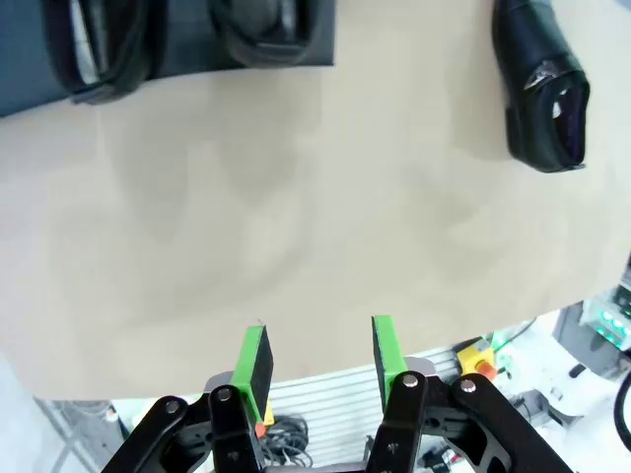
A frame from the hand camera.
- is the spot at (230, 315) further away than 0.79 m from cam
- No.
- How far away from the viewer does the spot at (79, 421) sit? Answer in meters. A rough figure will do.
- 1.48 m.
- How far apart, point to point, are the stand at (188, 50) and the shoes at (100, 50)? Answer in meters. A rough figure will do.
- 0.07 m.
- What is the true 3D distance from the spot at (313, 450) to the shoe at (542, 94)? Answer in meters. A rough figure will do.
- 0.87 m.
